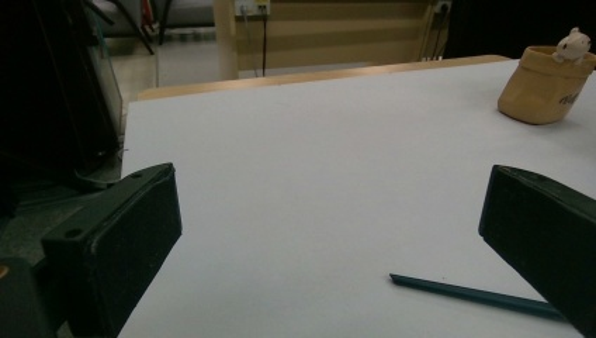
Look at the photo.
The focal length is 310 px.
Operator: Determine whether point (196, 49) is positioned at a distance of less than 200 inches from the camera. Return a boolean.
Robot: True
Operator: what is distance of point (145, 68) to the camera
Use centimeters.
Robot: It's about 262.6 centimeters away.
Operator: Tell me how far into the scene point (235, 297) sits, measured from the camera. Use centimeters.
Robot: Depth: 16.9 centimeters.
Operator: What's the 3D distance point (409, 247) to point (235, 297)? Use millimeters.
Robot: Approximately 117 millimeters.
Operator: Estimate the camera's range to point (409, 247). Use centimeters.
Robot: It's about 20.4 centimeters away.
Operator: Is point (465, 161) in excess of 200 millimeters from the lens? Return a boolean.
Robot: True
